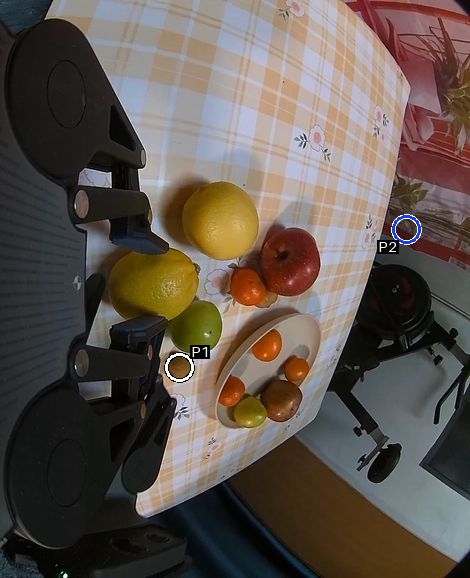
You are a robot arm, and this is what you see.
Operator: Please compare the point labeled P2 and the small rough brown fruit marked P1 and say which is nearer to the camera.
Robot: small rough brown fruit marked P1
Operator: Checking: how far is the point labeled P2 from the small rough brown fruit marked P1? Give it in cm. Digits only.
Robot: 97.3
